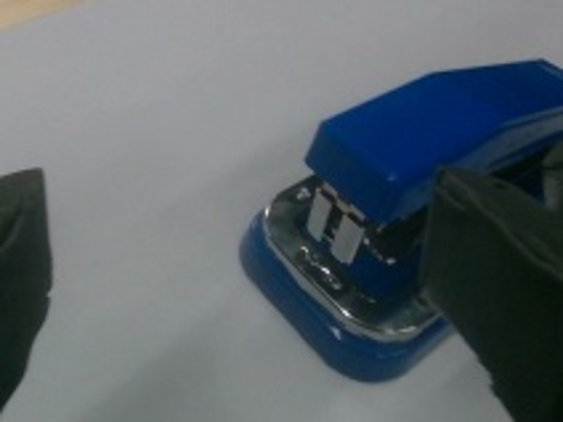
pixel (200, 399) observed depth:
144 mm
farthest of pixel (86, 226) and pixel (173, 70):
pixel (173, 70)
depth to pixel (460, 216):
92 mm
nearer to lens (pixel (415, 91) / pixel (142, 128)):
pixel (415, 91)
